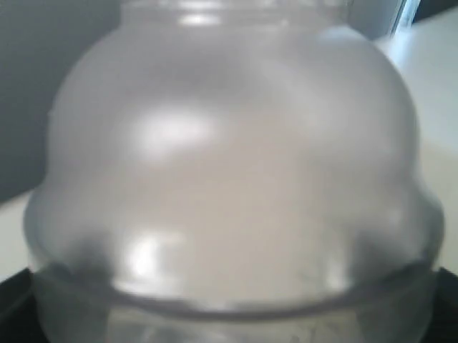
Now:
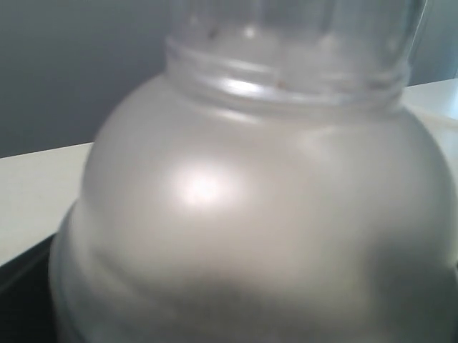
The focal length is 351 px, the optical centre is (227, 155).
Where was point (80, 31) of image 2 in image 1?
[20, 73]
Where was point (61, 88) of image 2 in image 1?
[11, 127]
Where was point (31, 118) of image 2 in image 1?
out of view
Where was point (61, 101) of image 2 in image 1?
[12, 137]
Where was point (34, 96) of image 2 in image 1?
out of view
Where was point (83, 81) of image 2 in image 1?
[30, 117]
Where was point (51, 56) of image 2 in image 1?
out of view
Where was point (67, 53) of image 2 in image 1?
[11, 95]
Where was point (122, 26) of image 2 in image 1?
[59, 61]
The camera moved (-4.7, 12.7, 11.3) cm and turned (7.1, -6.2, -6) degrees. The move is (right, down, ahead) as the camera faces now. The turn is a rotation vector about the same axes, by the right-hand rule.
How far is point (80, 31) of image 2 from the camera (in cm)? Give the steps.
Same point in image 1: (20, 73)
Lens distortion: small
Corrected for the turn = (20, 73) rotated by (-7.1, 6.2, 6) degrees = (79, 103)
Parallax in y = 103 - 31 = 72 px
Pixels from centre = 103 - 155 = -52 px
Depth = (focal length * move down - pixels from centre * move ahead) / parallax = (351 * 12.7 - (-52) * 11.3) / 72 = (4457.7 - (-587.6)) / 72 = 5045.3 / 72 = 70.1 cm
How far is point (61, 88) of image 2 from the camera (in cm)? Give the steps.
Same point in image 1: (11, 127)
Lens distortion: small
Corrected for the turn = (11, 127) rotated by (-7.1, 6.2, 6) degrees = (63, 152)
Parallax in y = 152 - 88 = 64 px
Pixels from centre = 152 - 155 = -3 px
Depth = (focal length * move down - pixels from centre * move ahead) / parallax = (351 * 12.7 - (-3) * 11.3) / 64 = (4457.7 - (-33.9)) / 64 = 4491.6 / 64 = 70.2 cm
